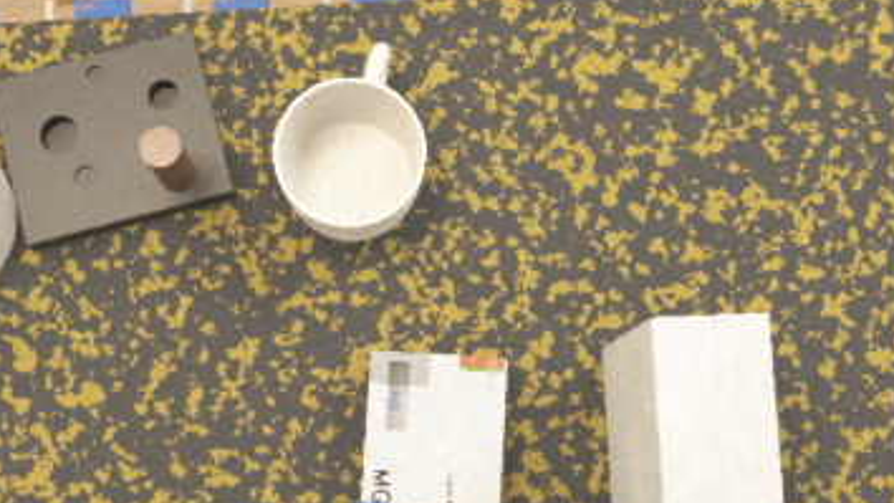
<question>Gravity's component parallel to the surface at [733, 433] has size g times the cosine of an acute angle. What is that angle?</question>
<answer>90°.</answer>
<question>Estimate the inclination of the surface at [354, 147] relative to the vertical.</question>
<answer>90°.</answer>
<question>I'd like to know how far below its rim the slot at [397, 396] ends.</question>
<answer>0.014 m.</answer>
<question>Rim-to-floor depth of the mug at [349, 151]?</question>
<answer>0.067 m.</answer>
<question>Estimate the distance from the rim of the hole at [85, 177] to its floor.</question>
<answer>0.005 m.</answer>
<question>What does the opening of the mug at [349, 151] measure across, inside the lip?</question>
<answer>0.082 m.</answer>
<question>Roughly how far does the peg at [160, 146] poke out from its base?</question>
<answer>0.063 m.</answer>
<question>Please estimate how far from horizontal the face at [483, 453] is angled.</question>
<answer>0°.</answer>
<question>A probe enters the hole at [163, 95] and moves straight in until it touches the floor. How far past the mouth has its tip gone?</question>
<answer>0.016 m.</answer>
